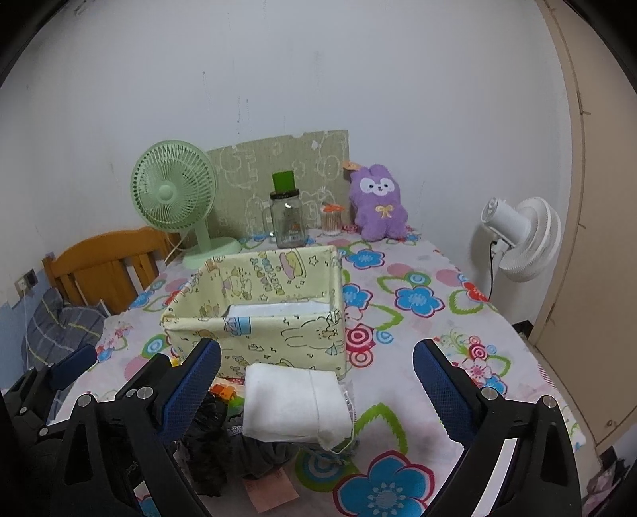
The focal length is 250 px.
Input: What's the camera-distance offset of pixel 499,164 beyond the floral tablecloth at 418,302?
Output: Around 10.5 inches.
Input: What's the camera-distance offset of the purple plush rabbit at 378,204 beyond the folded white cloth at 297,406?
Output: Around 15.4 inches.
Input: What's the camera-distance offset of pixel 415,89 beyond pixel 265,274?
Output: Around 6.7 inches.
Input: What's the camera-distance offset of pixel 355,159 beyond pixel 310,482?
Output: Around 19.0 inches.
